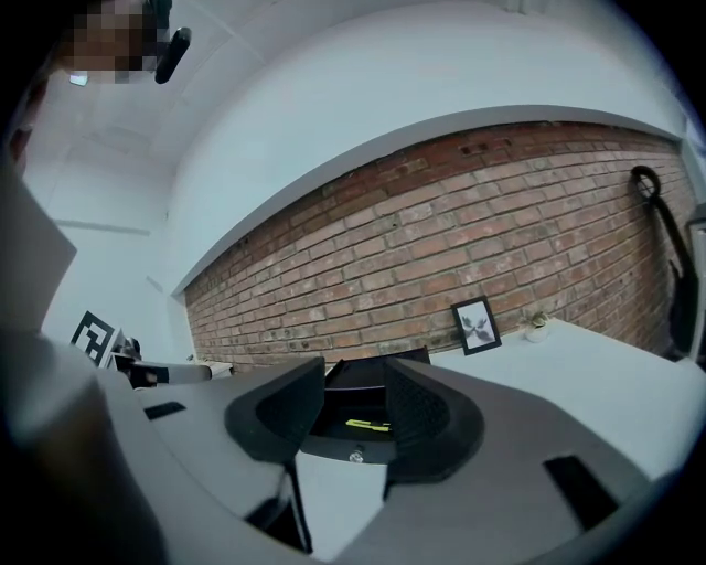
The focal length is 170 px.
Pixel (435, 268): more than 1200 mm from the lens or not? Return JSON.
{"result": false}
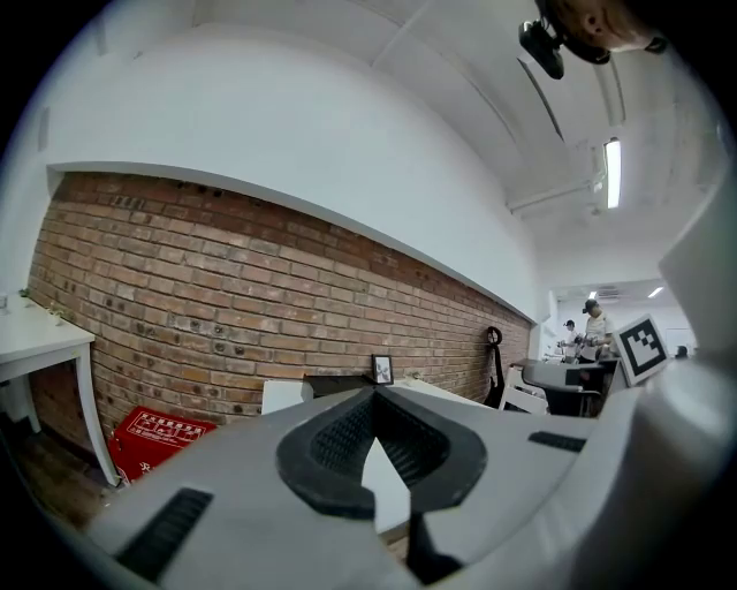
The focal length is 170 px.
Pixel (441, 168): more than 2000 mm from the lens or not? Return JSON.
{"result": false}
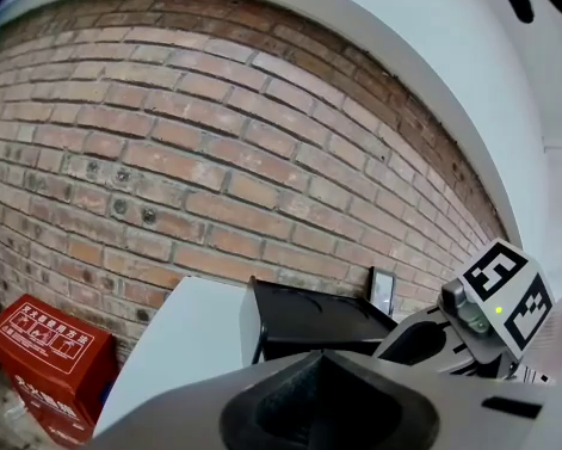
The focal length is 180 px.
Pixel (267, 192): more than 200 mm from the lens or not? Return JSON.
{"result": true}
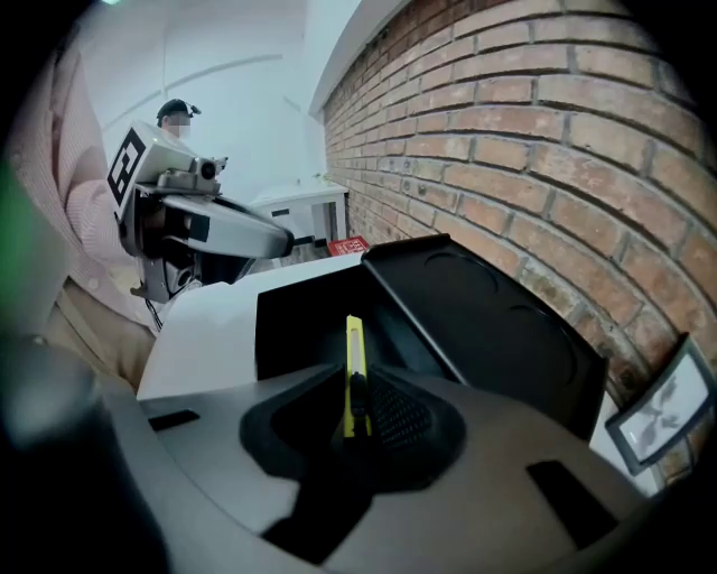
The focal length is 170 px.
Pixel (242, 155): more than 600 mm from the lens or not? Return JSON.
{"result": true}
